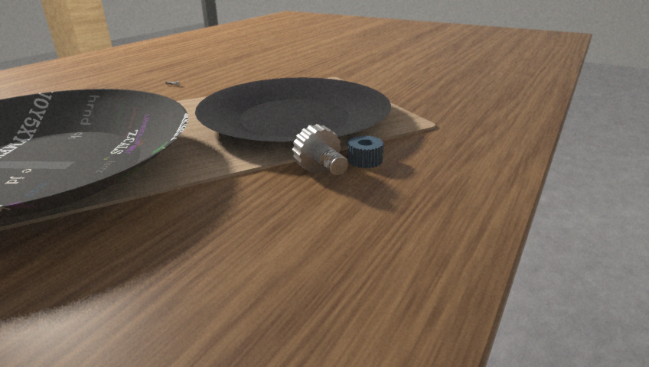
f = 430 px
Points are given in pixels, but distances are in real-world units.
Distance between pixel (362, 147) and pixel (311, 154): 1.8 inches
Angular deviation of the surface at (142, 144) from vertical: 59 degrees
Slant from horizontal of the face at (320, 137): 90 degrees
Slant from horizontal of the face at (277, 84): 17 degrees
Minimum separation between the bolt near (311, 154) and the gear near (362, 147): 0.4 inches
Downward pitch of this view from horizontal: 29 degrees
